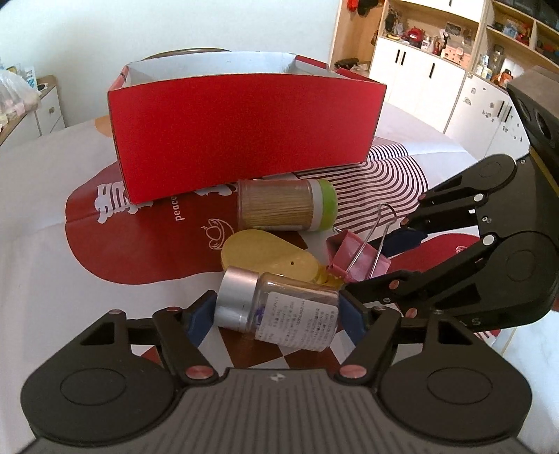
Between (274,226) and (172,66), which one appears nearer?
(274,226)

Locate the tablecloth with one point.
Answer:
[42, 217]

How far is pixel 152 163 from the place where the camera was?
0.193 meters

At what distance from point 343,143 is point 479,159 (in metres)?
1.989

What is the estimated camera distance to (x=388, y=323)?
0.086 m

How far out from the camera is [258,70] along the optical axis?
36.0 centimetres

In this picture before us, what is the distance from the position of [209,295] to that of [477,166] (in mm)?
201

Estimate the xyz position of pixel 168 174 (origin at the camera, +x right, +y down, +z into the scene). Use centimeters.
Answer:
(-9.3, -5.1, 20.8)

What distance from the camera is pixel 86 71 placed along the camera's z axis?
0.654 meters

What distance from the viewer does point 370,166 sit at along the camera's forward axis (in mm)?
323

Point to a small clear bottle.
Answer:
(279, 314)

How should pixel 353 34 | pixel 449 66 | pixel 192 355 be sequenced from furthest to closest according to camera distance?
pixel 353 34
pixel 449 66
pixel 192 355

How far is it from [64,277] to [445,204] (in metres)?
0.295

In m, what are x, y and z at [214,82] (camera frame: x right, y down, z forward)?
(-0.046, -0.112, 0.168)

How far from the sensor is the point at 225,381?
0.182 feet

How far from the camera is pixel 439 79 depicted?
5.102ft

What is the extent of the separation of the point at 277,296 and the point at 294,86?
0.561 feet

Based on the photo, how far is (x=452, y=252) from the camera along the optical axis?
236mm

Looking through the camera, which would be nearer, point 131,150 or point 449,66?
point 131,150
